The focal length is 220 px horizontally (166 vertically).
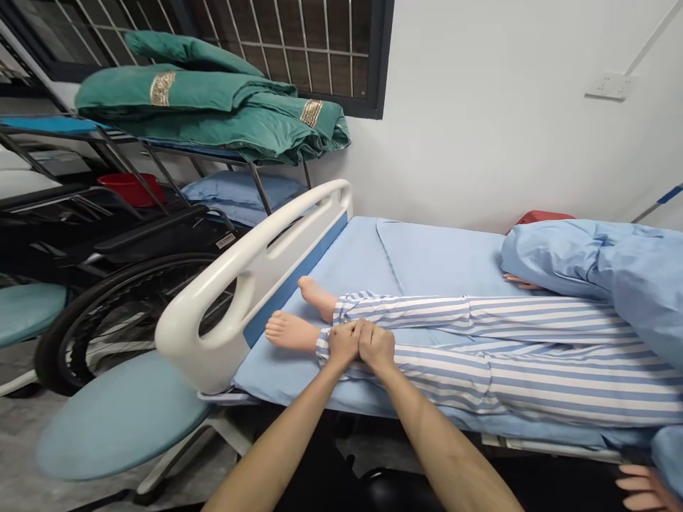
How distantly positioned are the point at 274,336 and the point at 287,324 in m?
0.030

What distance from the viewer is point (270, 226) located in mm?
512

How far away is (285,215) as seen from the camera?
54.9cm

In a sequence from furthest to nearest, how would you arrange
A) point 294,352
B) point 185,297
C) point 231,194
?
point 231,194
point 294,352
point 185,297

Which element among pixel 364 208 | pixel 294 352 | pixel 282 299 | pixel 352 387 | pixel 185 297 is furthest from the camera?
pixel 364 208

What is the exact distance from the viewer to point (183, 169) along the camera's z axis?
1879mm

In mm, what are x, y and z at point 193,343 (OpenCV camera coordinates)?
(-216, 176, 399)

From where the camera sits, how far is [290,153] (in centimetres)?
104.9

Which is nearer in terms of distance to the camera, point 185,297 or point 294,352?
point 185,297

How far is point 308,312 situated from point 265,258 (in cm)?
21.6

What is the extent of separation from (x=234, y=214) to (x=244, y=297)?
44.52 inches

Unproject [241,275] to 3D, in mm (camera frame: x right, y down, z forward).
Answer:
(-188, 53, 500)

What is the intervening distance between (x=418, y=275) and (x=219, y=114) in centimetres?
102.6

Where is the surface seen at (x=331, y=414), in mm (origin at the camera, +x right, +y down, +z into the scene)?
(-25, 675, 738)

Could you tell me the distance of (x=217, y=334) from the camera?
1.536 ft

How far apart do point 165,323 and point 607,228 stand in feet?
3.459

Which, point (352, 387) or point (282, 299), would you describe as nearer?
point (352, 387)

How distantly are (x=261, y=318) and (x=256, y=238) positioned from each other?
0.247 metres

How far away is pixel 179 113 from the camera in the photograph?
0.987m

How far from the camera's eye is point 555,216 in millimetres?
1178

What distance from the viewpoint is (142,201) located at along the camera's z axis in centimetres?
174.7

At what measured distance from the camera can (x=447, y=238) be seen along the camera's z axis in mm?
936

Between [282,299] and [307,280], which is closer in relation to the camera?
[307,280]
